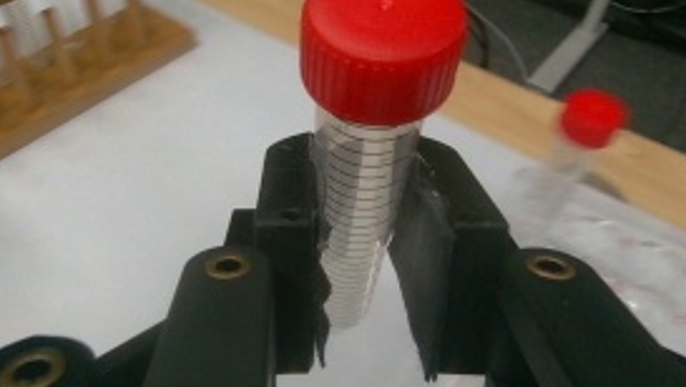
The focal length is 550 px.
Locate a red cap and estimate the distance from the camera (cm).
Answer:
(383, 23), 5.6 cm

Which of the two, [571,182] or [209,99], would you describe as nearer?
[571,182]

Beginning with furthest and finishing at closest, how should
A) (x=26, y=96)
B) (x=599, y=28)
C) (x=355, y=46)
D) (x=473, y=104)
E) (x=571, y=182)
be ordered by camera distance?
(x=599, y=28) > (x=473, y=104) > (x=26, y=96) > (x=571, y=182) > (x=355, y=46)

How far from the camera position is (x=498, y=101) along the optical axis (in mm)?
433

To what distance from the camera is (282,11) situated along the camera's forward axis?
499 millimetres

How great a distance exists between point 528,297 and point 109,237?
278 mm

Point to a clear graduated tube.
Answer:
(373, 192)

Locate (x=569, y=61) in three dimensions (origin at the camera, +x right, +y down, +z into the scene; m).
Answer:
(0.599, -0.353, 1.474)

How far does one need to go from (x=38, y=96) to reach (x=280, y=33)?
0.688ft

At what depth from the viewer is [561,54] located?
1495mm

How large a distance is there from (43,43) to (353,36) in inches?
14.78

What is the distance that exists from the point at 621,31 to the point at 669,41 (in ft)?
0.427

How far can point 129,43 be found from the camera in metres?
0.387

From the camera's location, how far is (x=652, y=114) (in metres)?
1.396

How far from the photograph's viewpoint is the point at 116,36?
0.389 metres

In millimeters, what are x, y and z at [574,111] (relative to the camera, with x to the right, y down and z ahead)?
(82, -29, 198)

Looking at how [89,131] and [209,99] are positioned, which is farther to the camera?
[209,99]

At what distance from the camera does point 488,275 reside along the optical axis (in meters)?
0.074

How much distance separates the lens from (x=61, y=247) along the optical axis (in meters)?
0.290
